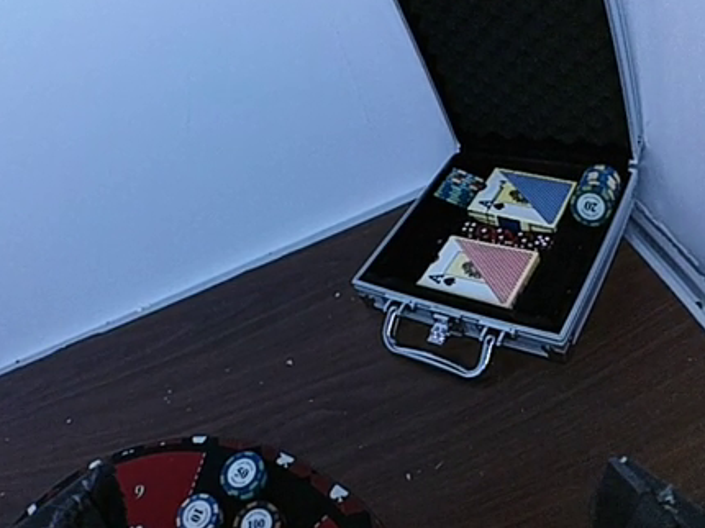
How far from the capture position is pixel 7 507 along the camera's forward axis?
49.1 cm

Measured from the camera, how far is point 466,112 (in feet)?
1.821

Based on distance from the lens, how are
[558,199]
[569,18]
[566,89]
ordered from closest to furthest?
1. [569,18]
2. [566,89]
3. [558,199]

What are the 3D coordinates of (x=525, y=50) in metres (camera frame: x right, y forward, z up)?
(0.154, 0.451, 0.187)

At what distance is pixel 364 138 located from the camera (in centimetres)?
59.5

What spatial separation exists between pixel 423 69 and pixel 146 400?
44.2cm

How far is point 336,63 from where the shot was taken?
1.772 ft

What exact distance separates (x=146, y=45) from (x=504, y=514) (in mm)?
515

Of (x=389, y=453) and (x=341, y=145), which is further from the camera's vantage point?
(x=341, y=145)

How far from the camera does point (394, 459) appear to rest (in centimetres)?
40.0

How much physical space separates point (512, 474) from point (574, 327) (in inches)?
4.74

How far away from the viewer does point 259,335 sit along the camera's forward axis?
558 mm

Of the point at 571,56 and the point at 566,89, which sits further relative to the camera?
the point at 566,89

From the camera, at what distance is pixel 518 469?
0.357 m

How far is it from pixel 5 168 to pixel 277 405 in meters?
0.406

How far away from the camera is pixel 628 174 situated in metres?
0.468

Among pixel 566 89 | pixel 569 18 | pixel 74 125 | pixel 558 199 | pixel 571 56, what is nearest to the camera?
pixel 569 18

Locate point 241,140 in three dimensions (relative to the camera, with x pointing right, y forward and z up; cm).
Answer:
(-11.8, 57.4, 13.1)

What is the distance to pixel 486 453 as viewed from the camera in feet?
1.236

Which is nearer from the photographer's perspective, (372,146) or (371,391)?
(371,391)

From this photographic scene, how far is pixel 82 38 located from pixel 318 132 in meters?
0.270

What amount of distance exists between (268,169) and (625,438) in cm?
44.3

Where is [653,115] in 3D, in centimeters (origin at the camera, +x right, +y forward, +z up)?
(26.9, 43.3, 12.7)
